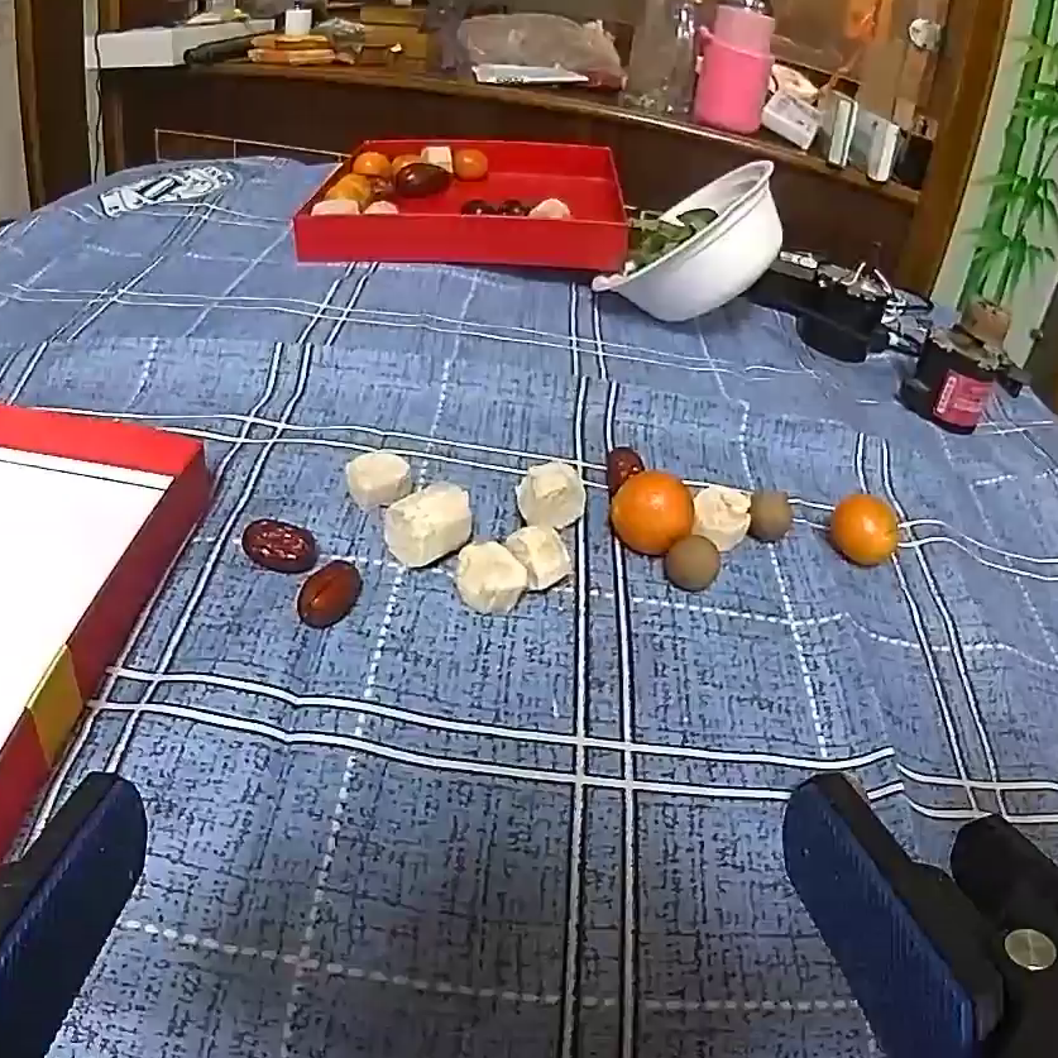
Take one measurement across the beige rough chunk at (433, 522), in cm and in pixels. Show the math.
Actual size ≈ 3.5 cm
Opposite edges: (387, 546), (470, 504)
Apparent size = √((470 − 387)² + (546 − 504)²) = 93 px
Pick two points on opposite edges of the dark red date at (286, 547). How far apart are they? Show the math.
Actual size ≈ 2.8 cm
Opposite edges: (242, 538), (316, 553)
Apparent size = √((316 − 242)² + (553 − 538)²) = 76 px
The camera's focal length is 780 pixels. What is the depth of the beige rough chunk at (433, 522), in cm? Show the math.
Distance = focal length × actual size ÷ apparent size = 780 × 3.5 ÷ 93 = 29.4 cm
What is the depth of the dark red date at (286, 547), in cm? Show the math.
Distance = focal length × actual size ÷ apparent size = 780 × 2.8 ÷ 76 = 28.7 cm
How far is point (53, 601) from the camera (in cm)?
25.6
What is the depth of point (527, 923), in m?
0.19
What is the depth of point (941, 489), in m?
0.36
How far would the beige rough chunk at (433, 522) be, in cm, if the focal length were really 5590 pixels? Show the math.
Distance = focal length × actual size ÷ apparent size = 5590 × 3.5 ÷ 93 = 210.4 cm
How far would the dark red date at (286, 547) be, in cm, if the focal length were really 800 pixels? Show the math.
Distance = focal length × actual size ÷ apparent size = 800 × 2.8 ÷ 76 = 29.5 cm
